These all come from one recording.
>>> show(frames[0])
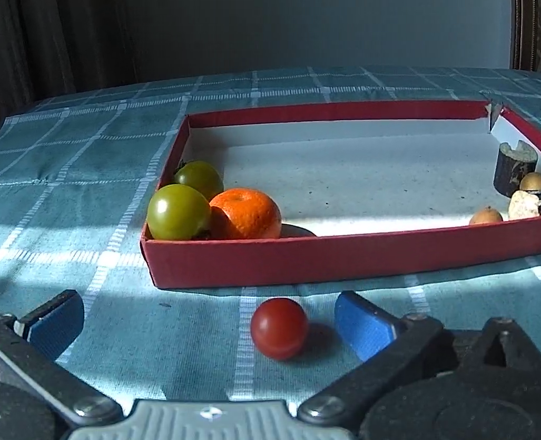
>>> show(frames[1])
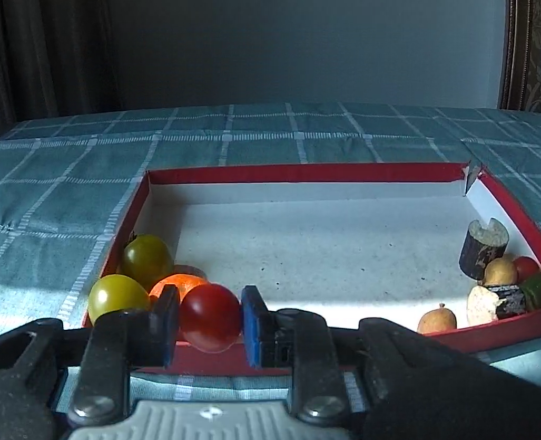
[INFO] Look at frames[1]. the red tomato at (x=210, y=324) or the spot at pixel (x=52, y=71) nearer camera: The red tomato at (x=210, y=324)
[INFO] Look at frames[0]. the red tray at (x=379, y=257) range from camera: 197 mm
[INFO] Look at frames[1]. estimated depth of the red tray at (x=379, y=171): 349 mm
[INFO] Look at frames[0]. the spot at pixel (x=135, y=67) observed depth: 1191 mm
